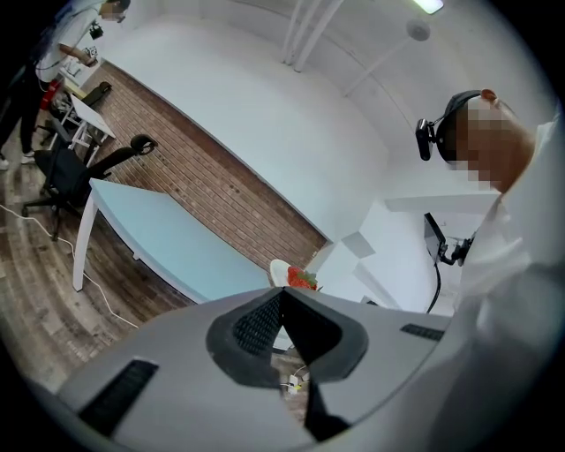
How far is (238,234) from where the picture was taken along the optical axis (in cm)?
120.8

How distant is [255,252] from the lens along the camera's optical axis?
4.133 ft

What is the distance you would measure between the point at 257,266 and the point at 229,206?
0.63 m

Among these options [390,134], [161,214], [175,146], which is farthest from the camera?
[390,134]

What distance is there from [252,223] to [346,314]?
121.4 cm

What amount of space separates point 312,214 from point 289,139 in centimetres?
74.1

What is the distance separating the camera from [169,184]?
996 mm

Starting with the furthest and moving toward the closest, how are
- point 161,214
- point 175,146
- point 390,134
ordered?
point 390,134
point 175,146
point 161,214

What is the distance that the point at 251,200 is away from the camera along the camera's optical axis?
3.985 feet

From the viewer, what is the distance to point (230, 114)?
3.145 feet

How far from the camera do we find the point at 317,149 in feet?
3.96

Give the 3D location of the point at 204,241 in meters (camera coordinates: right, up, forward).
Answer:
(-0.538, -0.123, 0.848)

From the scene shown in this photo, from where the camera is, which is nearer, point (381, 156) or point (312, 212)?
point (312, 212)

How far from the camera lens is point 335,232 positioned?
1.31 meters

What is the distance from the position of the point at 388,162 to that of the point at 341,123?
3.051 ft

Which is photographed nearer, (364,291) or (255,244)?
(255,244)

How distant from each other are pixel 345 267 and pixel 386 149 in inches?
70.12

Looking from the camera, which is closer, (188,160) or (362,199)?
(188,160)

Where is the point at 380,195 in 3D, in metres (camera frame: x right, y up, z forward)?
(1.063, 0.306, 1.237)

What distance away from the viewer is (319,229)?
1294 millimetres

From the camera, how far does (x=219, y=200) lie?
1139 mm

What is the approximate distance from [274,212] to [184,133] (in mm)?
1205

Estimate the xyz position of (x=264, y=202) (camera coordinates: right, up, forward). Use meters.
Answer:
(-0.165, 0.201, 1.248)
